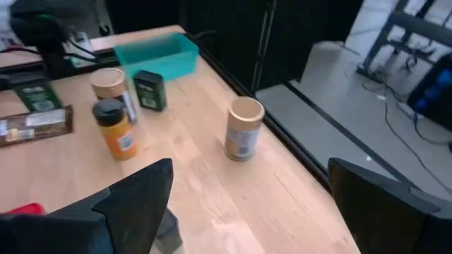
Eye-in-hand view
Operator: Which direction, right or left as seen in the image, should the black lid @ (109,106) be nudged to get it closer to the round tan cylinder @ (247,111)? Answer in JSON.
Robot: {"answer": "right"}
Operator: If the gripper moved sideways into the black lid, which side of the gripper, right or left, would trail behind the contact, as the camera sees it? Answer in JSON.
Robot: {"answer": "right"}
